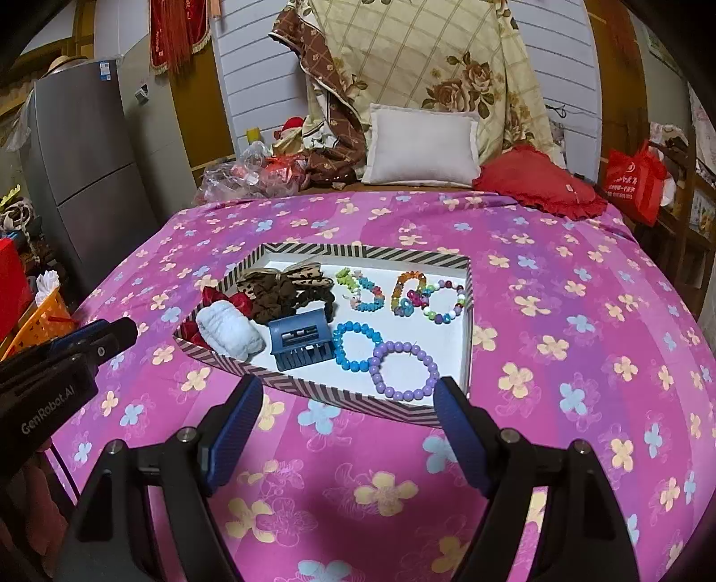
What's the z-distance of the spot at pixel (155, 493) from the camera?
17.1 centimeters
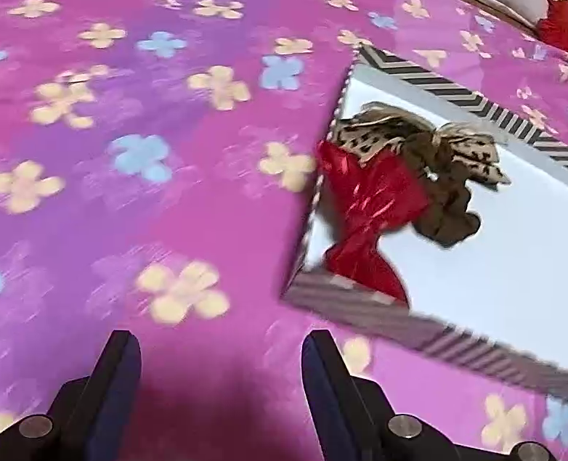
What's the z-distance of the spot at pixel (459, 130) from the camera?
31.4 centimeters
